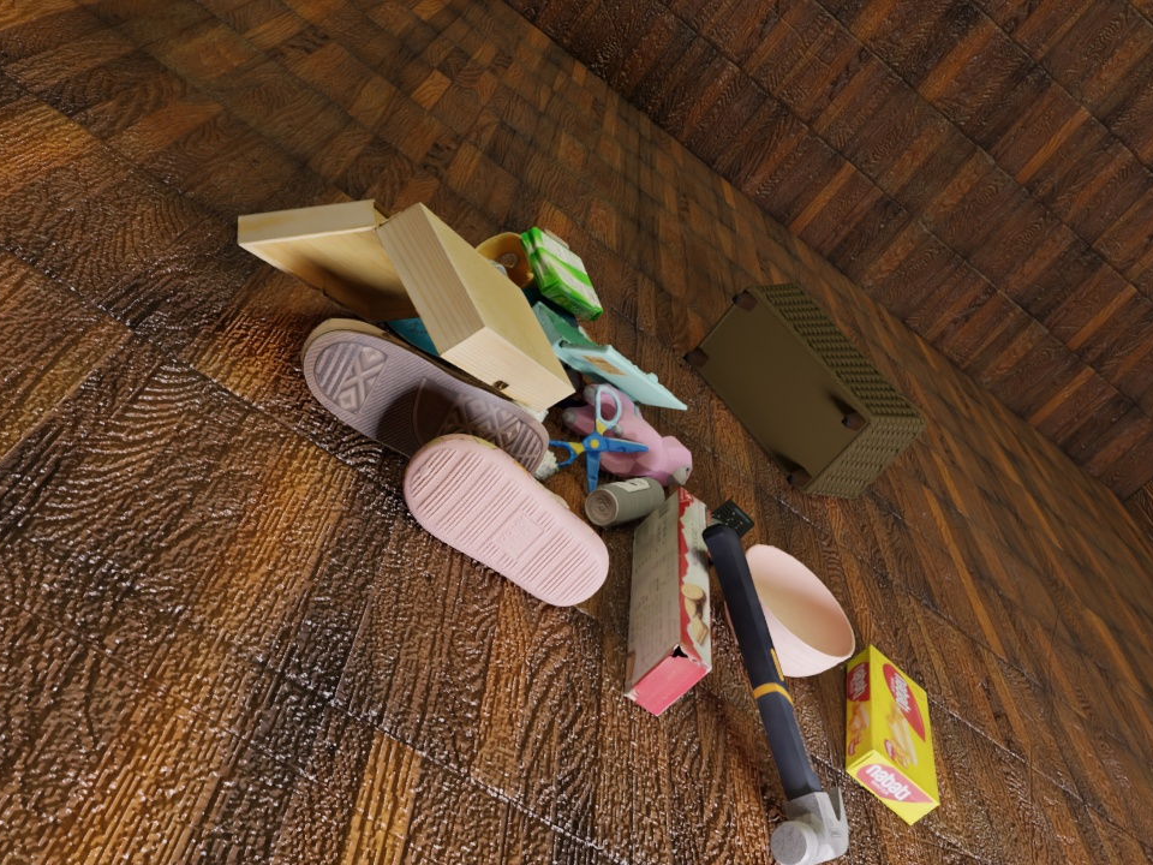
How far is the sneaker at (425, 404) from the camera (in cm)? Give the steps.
Edge pixels: (304, 342), (536, 470)
Real size across the line of sight ≈ 24.1 cm
Size in pixels = √((536 − 304)² + (470 − 342)²) = 265 px
Focal length ≈ 1100 px
Distance = focal length × real size ÷ size in pixels = 1100 × 24.1 ÷ 265 = 100.0 cm
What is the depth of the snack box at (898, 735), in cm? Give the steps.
Edge pixels: (876, 648), (896, 813)
Real size across the line of sight ≈ 17.8 cm
Size in pixels = √((896 − 876)² + (813 − 648)²) = 166 px
Distance = focal length × real size ÷ size in pixels = 1100 × 17.8 ÷ 166 = 118.0 cm
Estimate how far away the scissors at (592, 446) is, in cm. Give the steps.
Edge pixels: (549, 445), (618, 394)
Real size across the line of sight ≈ 9.1 cm
Size in pixels = √((618 − 549)² + (445 − 394)²) = 86 px
Distance = focal length × real size ÷ size in pixels = 1100 × 9.1 ÷ 86 = 116.4 cm
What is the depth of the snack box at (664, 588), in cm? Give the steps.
Edge pixels: (674, 491), (664, 711)
Real size across the line of sight ≈ 20.9 cm
Size in pixels = √((674 − 664)² + (711 − 491)²) = 220 px
Distance = focal length × real size ÷ size in pixels = 1100 × 20.9 ÷ 220 = 104.5 cm
